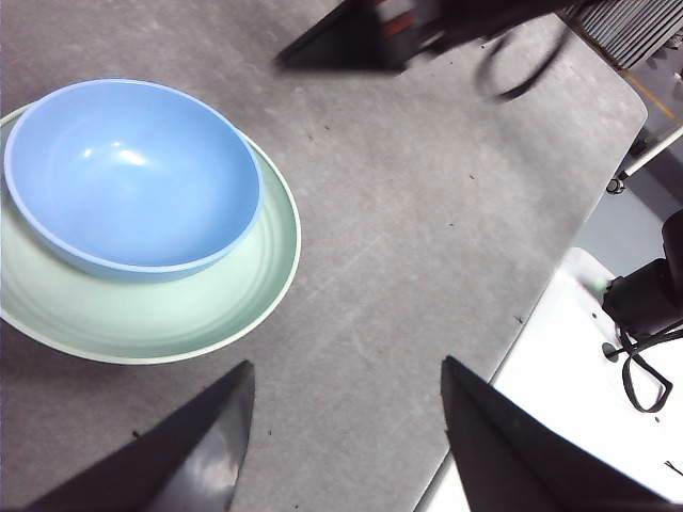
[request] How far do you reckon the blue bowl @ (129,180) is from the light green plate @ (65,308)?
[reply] Roughly 87 mm in a straight line.
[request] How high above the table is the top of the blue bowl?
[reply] Its top is 66 mm up.
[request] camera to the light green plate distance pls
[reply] 273 mm, roughly.
